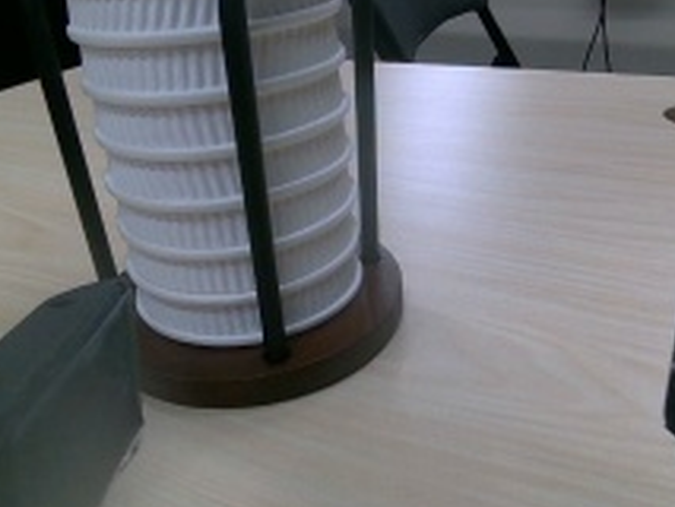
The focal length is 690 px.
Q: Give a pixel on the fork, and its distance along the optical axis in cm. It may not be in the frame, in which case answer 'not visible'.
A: not visible
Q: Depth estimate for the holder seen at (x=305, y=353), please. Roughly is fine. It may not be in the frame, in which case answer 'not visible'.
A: 21 cm
